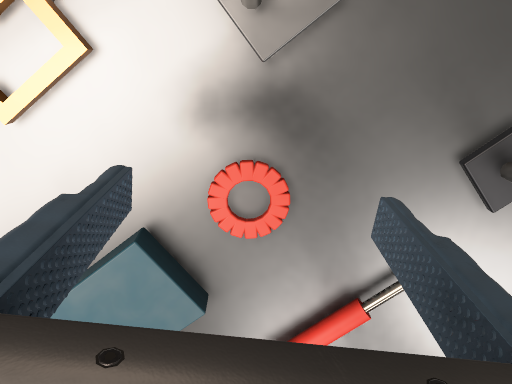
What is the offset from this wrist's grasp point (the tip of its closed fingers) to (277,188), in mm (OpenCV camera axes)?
(18, -9, 120)

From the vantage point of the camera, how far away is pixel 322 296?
1.231 feet

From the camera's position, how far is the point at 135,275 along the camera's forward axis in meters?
0.33

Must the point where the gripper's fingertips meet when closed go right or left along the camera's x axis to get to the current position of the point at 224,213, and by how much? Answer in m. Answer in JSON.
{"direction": "left", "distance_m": 0.027}

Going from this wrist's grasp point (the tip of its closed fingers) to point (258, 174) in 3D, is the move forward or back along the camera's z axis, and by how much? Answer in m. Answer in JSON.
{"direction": "forward", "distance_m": 0.116}

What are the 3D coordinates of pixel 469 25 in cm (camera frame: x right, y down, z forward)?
(15.9, -12.4, 29.5)

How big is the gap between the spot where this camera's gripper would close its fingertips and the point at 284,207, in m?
0.13

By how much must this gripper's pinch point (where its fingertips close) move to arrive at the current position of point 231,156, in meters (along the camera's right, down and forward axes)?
(-0.020, -0.035, 0.119)

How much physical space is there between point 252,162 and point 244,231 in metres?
0.06

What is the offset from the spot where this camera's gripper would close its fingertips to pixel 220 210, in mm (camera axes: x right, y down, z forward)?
(-30, 10, 126)

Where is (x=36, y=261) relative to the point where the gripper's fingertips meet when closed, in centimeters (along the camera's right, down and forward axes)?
(-6.2, 1.4, -9.7)

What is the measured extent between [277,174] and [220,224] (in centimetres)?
6.6

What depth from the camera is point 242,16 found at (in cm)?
27.8

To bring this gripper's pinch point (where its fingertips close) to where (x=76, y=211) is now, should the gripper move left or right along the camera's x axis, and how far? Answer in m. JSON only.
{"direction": "left", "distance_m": 0.065}

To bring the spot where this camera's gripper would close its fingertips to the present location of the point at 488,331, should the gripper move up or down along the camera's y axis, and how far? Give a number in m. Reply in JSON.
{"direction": "down", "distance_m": 0.033}

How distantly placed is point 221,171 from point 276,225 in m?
0.07

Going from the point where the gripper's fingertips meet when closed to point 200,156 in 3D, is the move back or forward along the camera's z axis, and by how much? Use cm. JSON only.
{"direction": "forward", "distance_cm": 11.8}

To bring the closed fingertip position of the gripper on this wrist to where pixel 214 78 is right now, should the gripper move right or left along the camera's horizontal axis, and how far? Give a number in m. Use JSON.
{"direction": "left", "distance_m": 0.032}

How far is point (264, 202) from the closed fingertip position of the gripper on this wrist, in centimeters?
13.3

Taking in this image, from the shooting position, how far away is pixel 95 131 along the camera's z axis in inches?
12.53
